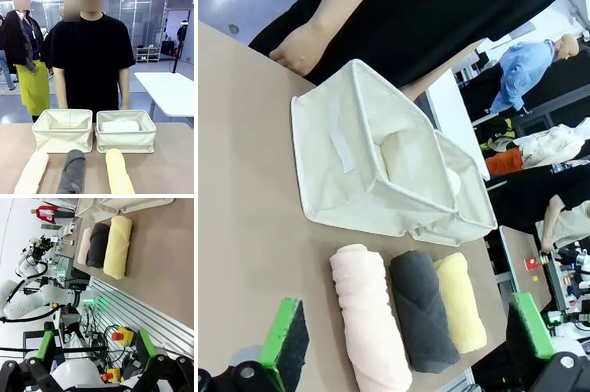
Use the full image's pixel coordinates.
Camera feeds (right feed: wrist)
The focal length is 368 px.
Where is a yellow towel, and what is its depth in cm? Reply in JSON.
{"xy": [459, 300], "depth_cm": 73.5}
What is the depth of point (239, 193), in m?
0.41
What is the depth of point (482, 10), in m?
0.65
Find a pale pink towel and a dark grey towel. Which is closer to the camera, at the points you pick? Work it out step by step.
Pale pink towel: pixel (369, 319), depth ≈ 45.8 cm
Dark grey towel: pixel (421, 308), depth ≈ 58.3 cm
Compare the depths: 45.8 < 58.3
Closer: pale pink towel
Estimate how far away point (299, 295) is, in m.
0.44
